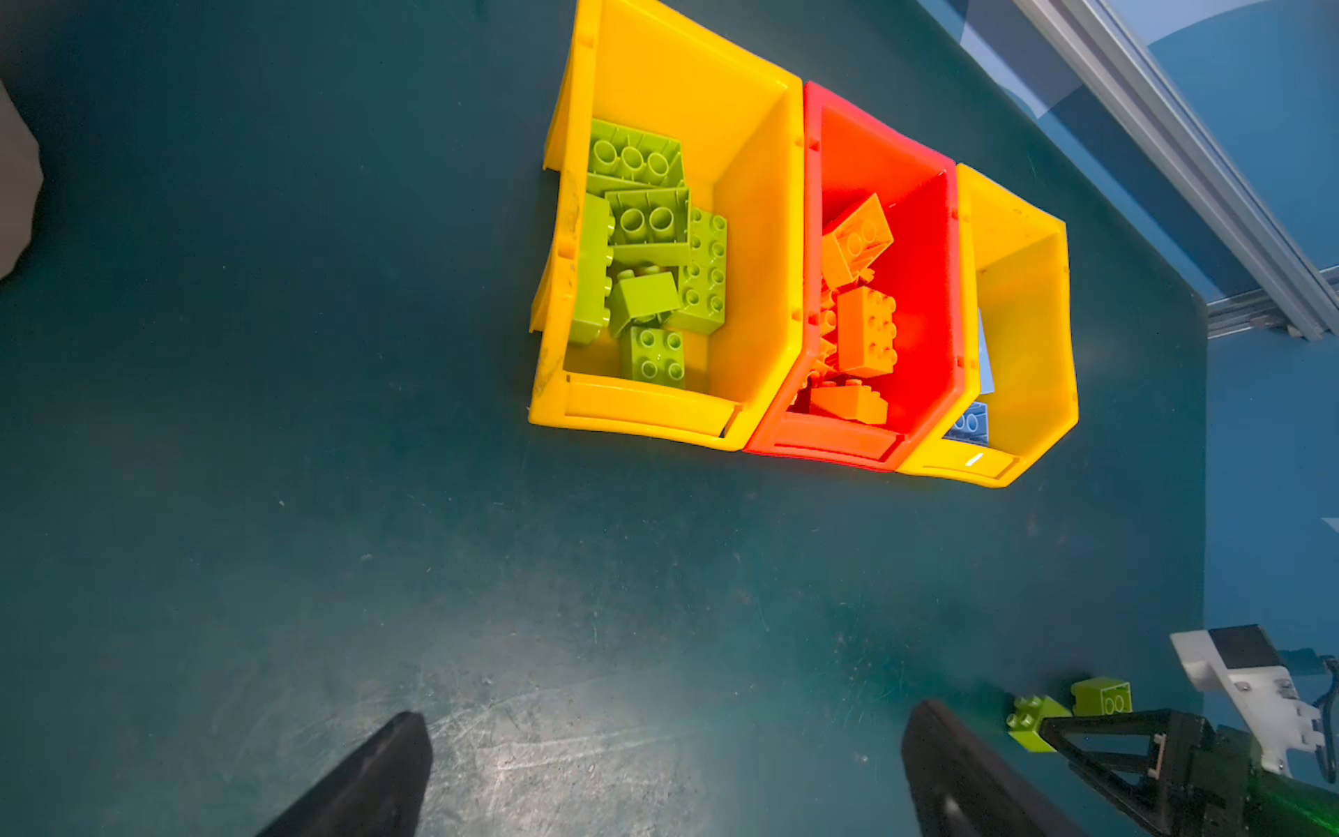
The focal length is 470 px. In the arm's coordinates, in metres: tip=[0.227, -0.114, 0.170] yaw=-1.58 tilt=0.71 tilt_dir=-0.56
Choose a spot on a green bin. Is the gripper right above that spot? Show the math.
Green bin: pixel (653, 420)
Going straight down, the gripper lands at: (527, 595)
Gap right in the picture ≈ 0.055 m
Gap up in the picture ≈ 0.083 m
Picture right, in the arm's axes = (cos(yaw), sin(yaw)) = (cos(-1.58), sin(-1.58)) = (-0.009, -1.000)
Picture up, in the arm's axes = (-sin(yaw), cos(yaw)) = (1.000, -0.009)
Move = gap right * picture right + gap up * picture up = 0.055 * (-0.009, -1.000) + 0.083 * (1.000, -0.009) = (0.083, -0.056) m
Goal = tip + move = (0.227, -0.114) + (0.083, -0.056) = (0.310, -0.170) m
Distance to move = sqrt(0.083^2 + (-0.056)^2) = 0.100 m
Lined up (within 0.02 m)? 0.100 >= 0.02, so no
